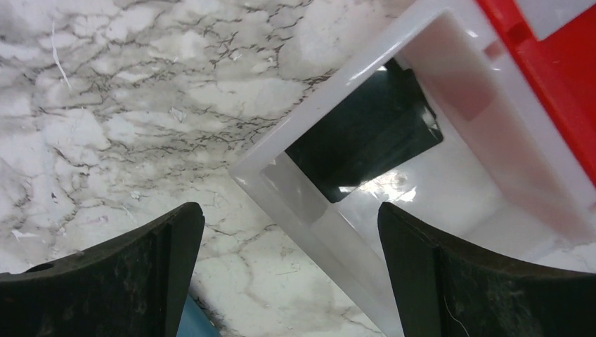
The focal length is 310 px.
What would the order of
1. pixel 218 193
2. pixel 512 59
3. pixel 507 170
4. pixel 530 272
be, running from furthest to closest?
pixel 218 193, pixel 507 170, pixel 512 59, pixel 530 272

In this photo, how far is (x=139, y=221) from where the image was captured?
0.744 feet

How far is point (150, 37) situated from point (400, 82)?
161 millimetres

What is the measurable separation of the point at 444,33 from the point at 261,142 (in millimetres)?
94

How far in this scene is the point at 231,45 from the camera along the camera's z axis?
0.634ft

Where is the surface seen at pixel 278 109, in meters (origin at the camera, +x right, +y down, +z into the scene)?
(-0.014, -0.041, 0.204)

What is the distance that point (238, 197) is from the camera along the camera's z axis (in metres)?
0.222

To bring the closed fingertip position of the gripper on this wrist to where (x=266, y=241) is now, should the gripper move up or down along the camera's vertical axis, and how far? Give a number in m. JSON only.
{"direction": "down", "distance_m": 0.035}

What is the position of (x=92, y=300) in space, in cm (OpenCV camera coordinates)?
(-4.9, 3.1, 7.1)

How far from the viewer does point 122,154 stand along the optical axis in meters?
0.212

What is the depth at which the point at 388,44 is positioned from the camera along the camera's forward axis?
0.120 meters

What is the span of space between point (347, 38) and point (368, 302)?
156mm

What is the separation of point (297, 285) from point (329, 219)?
0.069 metres

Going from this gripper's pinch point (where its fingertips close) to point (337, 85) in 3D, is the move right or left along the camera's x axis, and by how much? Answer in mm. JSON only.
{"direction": "right", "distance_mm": 20}

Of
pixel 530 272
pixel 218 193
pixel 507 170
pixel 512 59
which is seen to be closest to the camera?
pixel 530 272

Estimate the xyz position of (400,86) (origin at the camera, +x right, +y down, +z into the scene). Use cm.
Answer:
(6.3, -5.3, 19.1)

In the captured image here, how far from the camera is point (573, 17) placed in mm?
187

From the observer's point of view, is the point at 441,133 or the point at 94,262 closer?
the point at 94,262

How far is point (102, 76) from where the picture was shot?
0.651 feet

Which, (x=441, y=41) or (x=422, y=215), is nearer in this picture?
(x=441, y=41)

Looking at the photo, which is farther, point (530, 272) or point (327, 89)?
point (327, 89)

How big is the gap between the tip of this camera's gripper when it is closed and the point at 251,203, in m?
0.080

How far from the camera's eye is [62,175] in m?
0.217

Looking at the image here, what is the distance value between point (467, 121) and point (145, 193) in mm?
224

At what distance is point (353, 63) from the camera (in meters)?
0.124

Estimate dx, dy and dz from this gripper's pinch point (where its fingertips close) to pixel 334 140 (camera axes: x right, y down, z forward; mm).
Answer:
(28, -38, 53)

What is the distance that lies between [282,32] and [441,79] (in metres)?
0.101
